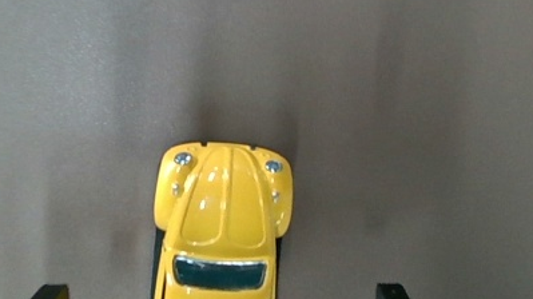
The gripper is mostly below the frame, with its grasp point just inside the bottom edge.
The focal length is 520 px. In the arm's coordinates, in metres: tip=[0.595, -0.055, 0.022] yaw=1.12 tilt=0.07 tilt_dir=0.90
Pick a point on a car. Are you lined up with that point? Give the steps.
Car: at (213, 286)
Where the gripper would land: (224, 293)
Gap right in the picture ≈ -0.003 m
Gap up in the picture ≈ 0.004 m
Picture right, in the arm's axes = (cos(yaw), sin(yaw)) = (cos(1.12), sin(1.12)) = (0.436, 0.900)
Picture up, in the arm's axes = (-sin(yaw), cos(yaw)) = (-0.900, 0.436)
Move = gap right * picture right + gap up * picture up = -0.003 * (0.436, 0.900) + 0.004 * (-0.900, 0.436) = (-0.005, -0.001) m
Goal = tip + move = (0.595, -0.055) + (-0.005, -0.001) = (0.590, -0.056) m
Length of the move = sqrt((-0.005)^2 + (-0.001)^2) = 0.005 m
Lined up (within 0.02 m)? 0.005 < 0.02, so yes
